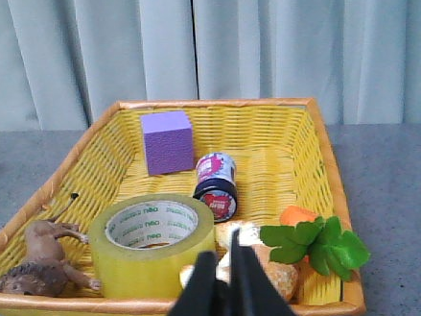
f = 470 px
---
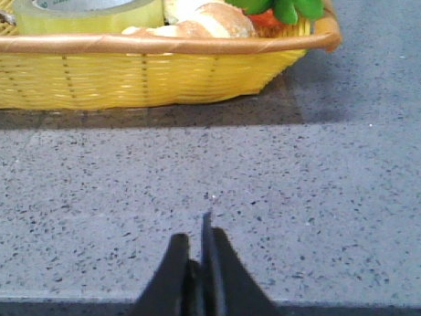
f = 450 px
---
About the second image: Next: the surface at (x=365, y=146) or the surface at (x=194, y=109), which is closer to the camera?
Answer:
the surface at (x=365, y=146)
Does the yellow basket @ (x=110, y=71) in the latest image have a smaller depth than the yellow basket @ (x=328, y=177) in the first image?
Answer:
yes
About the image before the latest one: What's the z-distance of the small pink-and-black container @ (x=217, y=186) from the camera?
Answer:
roughly 0.491 m
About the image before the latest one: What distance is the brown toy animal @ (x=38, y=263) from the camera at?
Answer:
roughly 0.381 m
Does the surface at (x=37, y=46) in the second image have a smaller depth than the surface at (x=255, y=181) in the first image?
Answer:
yes
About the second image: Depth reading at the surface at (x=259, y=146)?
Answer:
roughly 0.266 m
